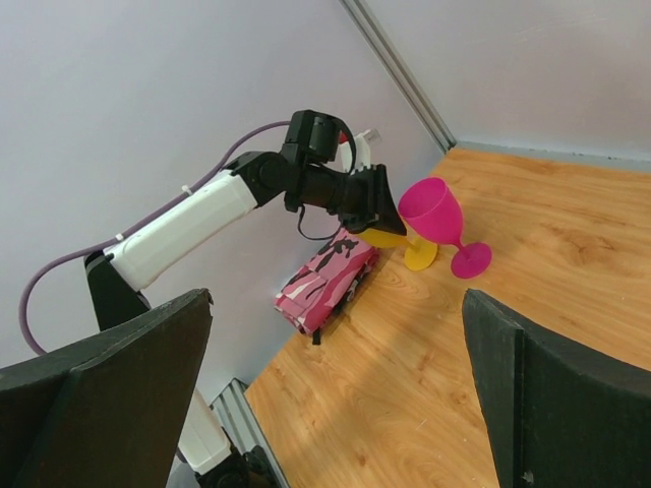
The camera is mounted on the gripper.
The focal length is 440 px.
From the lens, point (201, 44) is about 75.9 cm away.
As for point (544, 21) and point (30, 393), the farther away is point (544, 21).
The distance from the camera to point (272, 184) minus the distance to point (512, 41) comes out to -8.9 cm.
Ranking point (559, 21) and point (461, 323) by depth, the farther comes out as point (461, 323).
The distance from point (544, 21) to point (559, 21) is 2.2 cm.
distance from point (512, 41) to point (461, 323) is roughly 43.8 cm
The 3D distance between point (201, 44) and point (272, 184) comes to 36.8 cm.
